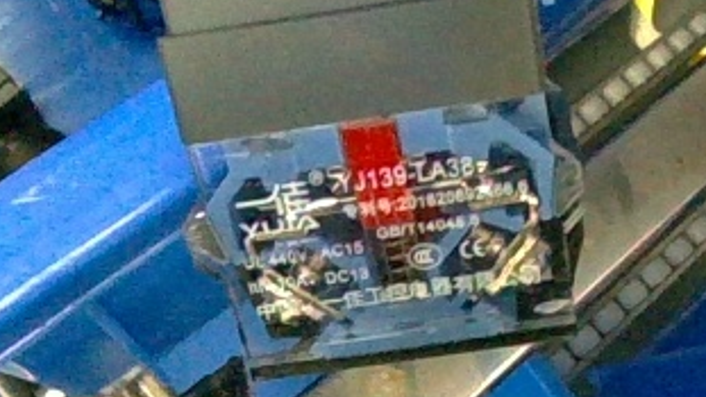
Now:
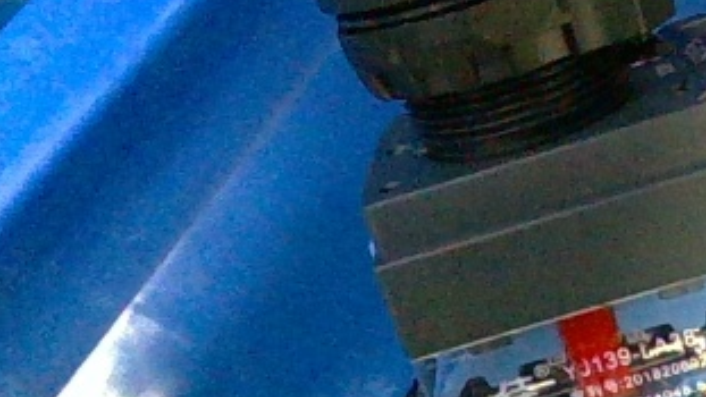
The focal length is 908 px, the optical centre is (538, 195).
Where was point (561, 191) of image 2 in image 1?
moved
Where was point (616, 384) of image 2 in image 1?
moved
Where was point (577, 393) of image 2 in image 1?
moved
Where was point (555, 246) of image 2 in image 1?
moved
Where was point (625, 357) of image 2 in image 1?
moved
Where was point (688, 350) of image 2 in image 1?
moved
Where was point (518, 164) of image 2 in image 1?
moved
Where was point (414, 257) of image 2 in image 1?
moved
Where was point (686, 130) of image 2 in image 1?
moved
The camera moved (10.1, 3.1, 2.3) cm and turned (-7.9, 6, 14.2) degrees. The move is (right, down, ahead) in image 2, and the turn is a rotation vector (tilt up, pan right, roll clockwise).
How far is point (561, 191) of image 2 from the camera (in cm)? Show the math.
Same point in image 1: it moved, so can't triangulate
Depth by eye: about 7.6 cm
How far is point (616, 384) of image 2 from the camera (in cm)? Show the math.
Same point in image 1: it moved, so can't triangulate
Depth by eye: about 8.2 cm
